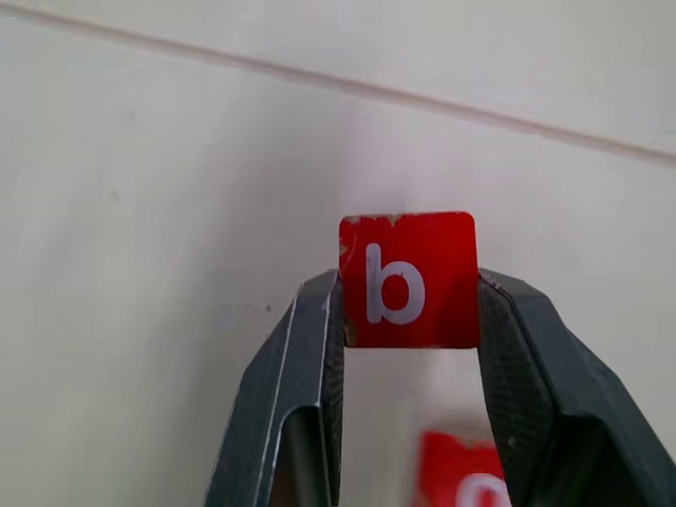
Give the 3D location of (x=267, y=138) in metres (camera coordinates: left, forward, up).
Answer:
(0.023, 0.143, 0.039)

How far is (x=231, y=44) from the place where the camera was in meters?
0.154

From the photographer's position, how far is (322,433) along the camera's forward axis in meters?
0.063

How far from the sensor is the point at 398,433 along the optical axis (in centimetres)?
10.2

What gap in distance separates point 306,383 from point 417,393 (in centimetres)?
5.2

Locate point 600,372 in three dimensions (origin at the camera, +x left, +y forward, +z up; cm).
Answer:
(-4.0, 6.1, -1.8)

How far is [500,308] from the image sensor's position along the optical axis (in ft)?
0.256

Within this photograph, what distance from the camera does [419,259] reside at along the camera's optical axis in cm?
9.7

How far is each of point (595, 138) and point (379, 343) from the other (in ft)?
0.367

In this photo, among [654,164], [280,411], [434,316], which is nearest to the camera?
[280,411]

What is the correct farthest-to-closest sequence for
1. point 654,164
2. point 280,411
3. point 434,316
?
1. point 654,164
2. point 434,316
3. point 280,411

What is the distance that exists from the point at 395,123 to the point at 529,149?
47mm

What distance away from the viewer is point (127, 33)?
155 mm

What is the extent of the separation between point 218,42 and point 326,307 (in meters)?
0.123

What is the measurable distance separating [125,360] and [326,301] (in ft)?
0.247

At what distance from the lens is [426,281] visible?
96 mm

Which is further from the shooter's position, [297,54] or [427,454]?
[297,54]

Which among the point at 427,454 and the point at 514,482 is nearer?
the point at 514,482

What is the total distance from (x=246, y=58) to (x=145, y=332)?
102 mm

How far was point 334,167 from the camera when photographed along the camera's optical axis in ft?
0.457

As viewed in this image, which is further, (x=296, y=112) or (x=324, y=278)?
(x=296, y=112)

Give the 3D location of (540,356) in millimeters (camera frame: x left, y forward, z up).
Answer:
(-32, 64, -16)

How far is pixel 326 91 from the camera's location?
149 millimetres
